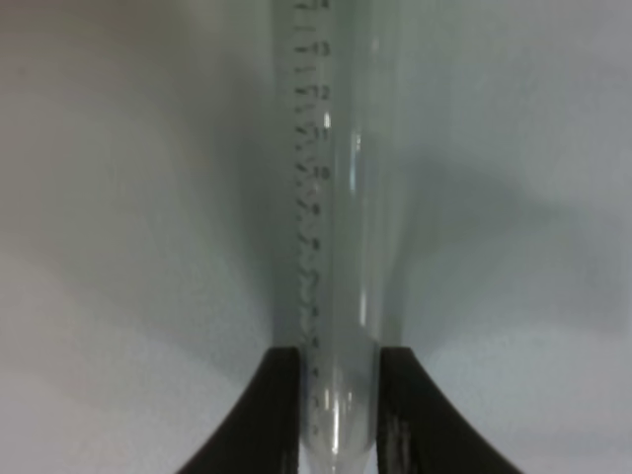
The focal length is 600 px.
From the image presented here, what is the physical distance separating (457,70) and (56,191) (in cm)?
7.6

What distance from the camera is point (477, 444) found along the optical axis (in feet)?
0.272

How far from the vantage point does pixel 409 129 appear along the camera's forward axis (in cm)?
11.1

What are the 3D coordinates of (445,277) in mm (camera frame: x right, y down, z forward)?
(25, 8, 120)

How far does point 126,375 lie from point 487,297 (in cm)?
7.5

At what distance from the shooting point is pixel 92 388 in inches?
4.91

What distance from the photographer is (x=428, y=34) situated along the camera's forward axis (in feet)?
0.346

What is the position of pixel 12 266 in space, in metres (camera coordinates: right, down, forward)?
(-0.059, 0.005, 0.116)

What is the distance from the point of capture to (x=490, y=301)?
4.80 inches

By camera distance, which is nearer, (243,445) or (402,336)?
(243,445)

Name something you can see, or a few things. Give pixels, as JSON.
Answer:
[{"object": "clear test tube", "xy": [341, 198]}]

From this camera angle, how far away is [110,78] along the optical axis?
4.17 inches

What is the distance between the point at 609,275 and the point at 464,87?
0.048 meters

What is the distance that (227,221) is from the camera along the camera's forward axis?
4.51 inches

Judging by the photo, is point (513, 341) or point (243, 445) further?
point (513, 341)

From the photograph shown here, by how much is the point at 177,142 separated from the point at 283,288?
3.5 centimetres

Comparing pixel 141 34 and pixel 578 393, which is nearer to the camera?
pixel 141 34

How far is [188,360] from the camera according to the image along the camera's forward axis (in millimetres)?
123
